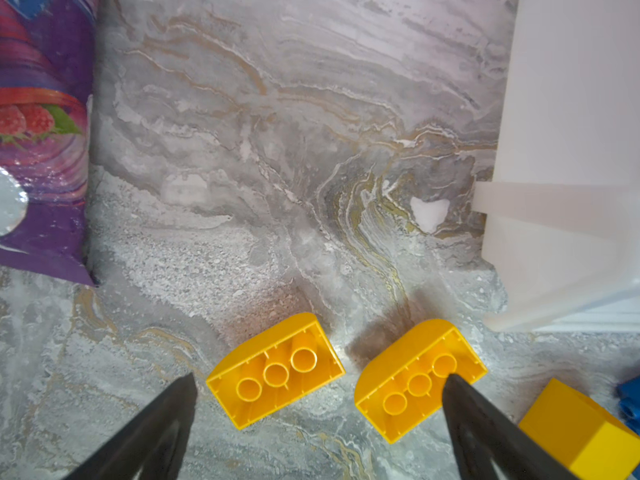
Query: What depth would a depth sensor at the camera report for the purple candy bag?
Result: 10.3 centimeters.
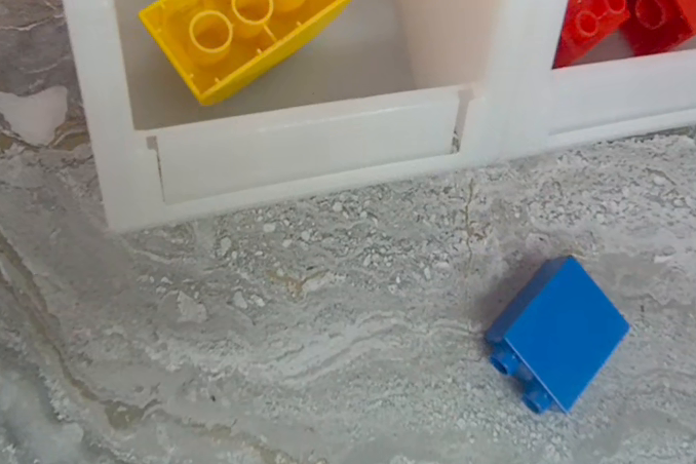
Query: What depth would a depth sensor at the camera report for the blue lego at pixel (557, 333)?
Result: 23.2 centimeters.
